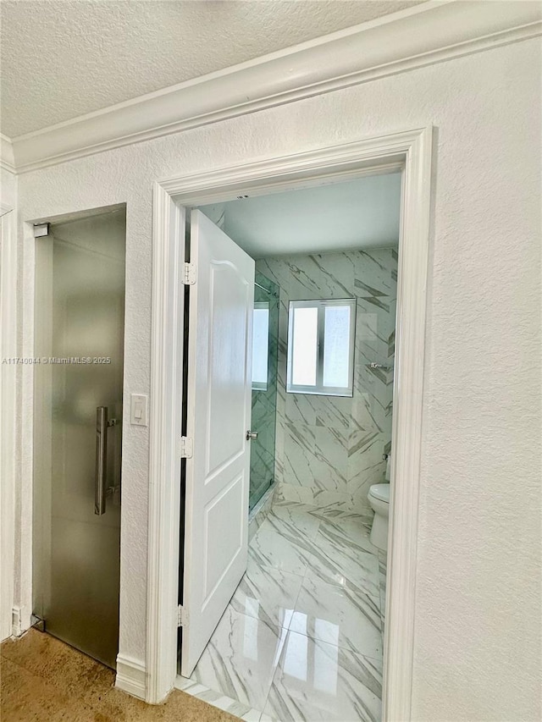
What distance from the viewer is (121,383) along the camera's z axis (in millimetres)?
1342

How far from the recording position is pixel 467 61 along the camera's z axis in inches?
33.7

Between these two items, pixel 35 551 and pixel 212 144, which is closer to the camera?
pixel 212 144

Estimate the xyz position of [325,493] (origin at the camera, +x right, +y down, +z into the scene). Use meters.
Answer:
(0.54, 1.32, 2.96)

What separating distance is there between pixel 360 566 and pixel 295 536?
0.56 m

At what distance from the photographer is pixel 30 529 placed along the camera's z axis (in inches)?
61.2

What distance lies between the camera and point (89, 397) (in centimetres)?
143

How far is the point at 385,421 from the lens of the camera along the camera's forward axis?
277 centimetres

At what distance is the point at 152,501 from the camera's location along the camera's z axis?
122cm

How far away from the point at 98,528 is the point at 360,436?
2213 mm

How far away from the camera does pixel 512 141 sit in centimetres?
83

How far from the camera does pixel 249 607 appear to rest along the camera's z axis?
5.71 ft

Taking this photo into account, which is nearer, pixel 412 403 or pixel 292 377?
pixel 412 403

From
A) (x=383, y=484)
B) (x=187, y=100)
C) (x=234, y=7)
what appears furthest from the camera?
(x=383, y=484)

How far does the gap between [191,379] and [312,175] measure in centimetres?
91

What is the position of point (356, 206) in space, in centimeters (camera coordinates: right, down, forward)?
(58, -103, 200)

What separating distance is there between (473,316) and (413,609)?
905mm

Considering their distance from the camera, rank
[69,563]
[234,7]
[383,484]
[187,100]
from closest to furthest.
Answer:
[234,7], [187,100], [69,563], [383,484]

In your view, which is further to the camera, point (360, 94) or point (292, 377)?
point (292, 377)

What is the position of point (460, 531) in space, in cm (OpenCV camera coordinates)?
(56, 50, 88)

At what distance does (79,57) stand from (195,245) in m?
0.68

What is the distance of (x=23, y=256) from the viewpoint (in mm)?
1507

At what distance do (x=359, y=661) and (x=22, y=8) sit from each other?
277 centimetres
